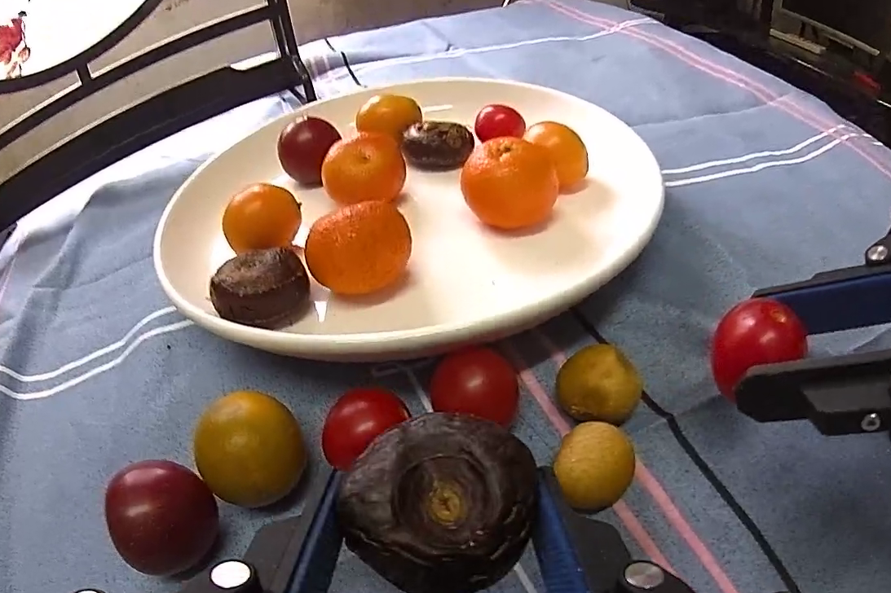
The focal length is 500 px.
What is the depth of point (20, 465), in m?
0.17
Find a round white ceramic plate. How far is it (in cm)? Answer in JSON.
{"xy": [472, 286], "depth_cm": 20.9}
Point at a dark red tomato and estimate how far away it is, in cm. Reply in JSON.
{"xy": [757, 333], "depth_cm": 11.4}
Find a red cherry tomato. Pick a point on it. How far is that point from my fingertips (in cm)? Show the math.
Where the fingertips would meet: at (434, 487), depth ≈ 13.1 cm
Red cherry tomato: at (476, 381), depth ≈ 15.7 cm
Ahead = object depth − fingertip depth = 15.7 − 13.1 = 2.6 cm
Right of the fingertips ≈ 1.3 cm
Down from the fingertips ≈ -2.7 cm
Straight-line distance = √(ahead² + right² + down²) = √(2.6² + 1.3² + (-2.7)²) = 4.0 cm
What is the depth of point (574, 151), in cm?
23.6
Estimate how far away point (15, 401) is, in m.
0.20
